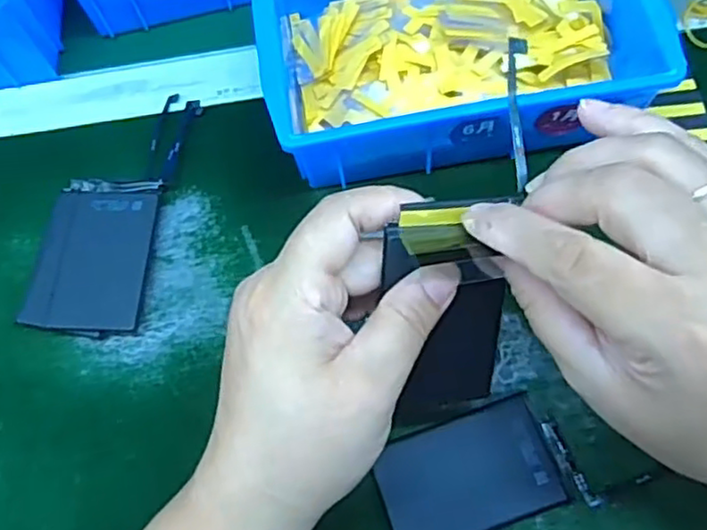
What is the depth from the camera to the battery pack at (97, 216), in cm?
36.9
